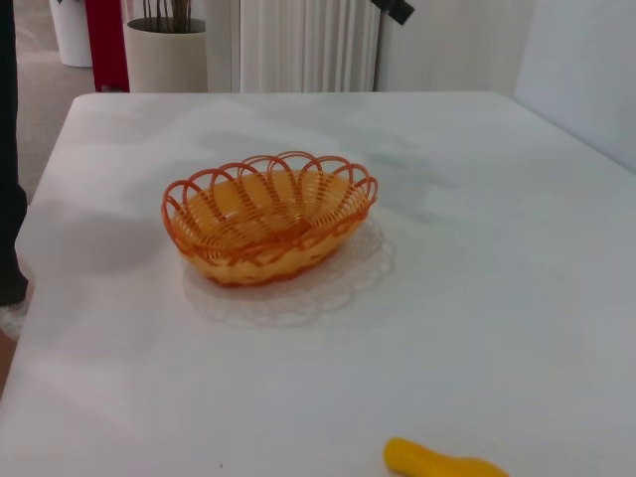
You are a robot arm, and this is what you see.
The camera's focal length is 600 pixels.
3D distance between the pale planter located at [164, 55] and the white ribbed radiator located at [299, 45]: 27.4 inches.
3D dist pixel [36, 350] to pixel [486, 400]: 10.3 inches.
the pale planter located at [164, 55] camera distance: 87.6 inches.
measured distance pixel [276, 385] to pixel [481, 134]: 19.6 inches.
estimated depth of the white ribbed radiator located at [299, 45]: 69.6 inches.
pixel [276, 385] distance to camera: 13.4 inches.
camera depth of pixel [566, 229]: 20.8 inches.
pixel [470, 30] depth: 43.5 inches.
